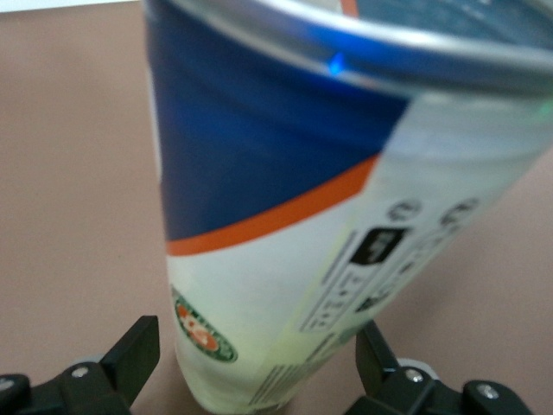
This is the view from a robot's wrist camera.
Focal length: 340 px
how far apart the can seen at (x=276, y=217) and the surface at (x=190, y=222)

approx. 2.7 centimeters

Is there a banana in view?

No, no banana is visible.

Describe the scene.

A tapered or cylindrical container with a metallic-looking rim fills much of the view, above a plain brownish surface. Its wrap is dark blue and white with an orange stripe, some blurry print and a small oval logo. Two black gripper jaws show at the bottom of the photo.

How much distance separates the camera from the can seen at (x=276, y=217)?

approx. 7.8 centimeters

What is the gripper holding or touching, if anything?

Nothing clearly; a container is between its jaws.

I'd like the distance from the camera to the surface at (x=190, y=222).

approx. 9.0 centimeters

